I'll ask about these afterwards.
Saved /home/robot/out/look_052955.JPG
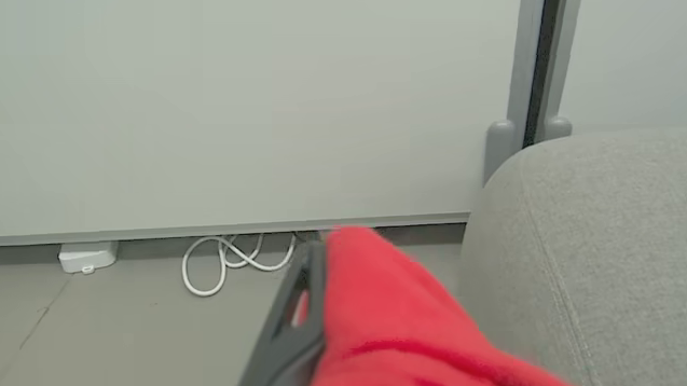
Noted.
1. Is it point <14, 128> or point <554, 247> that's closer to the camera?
point <554, 247>
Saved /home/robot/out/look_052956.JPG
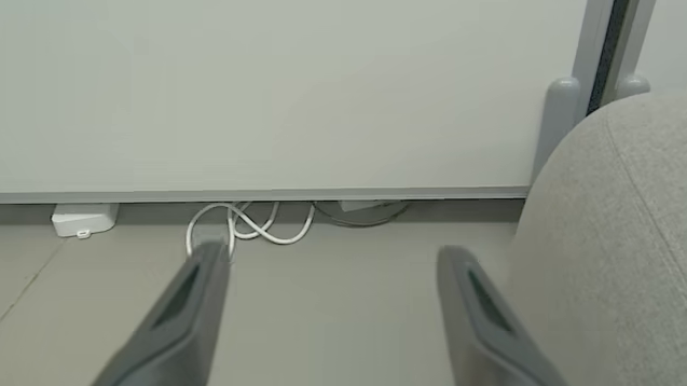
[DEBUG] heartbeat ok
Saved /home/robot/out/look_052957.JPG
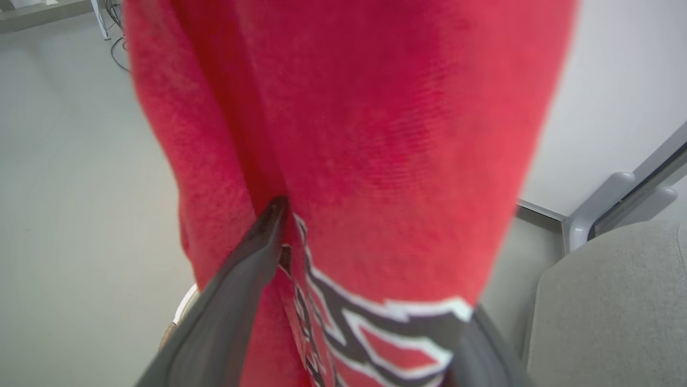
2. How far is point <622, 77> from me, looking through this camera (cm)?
41.0 cm
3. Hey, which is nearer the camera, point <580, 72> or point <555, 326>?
point <555, 326>
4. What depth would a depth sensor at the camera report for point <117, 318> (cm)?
48.9 cm
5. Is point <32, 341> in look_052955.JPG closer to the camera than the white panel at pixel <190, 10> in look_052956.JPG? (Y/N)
N
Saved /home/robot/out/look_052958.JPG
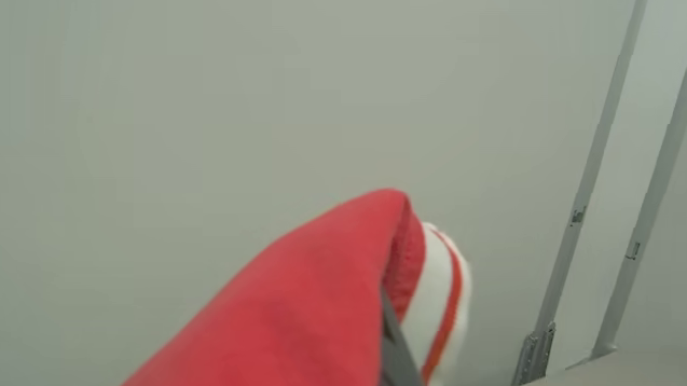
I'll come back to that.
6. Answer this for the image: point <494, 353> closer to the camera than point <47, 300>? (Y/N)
N
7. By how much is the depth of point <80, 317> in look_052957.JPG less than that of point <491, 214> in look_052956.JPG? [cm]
34.1 cm
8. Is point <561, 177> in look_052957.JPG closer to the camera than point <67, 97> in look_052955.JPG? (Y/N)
Y
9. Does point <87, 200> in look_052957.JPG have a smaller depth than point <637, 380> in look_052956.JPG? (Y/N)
N
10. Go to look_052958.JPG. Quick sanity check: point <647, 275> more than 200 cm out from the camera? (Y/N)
N
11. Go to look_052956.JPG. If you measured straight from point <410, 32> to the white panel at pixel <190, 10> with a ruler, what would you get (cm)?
26.0 cm
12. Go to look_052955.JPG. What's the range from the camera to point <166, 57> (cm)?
73.0 cm
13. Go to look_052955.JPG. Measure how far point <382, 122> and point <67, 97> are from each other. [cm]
45.5 cm
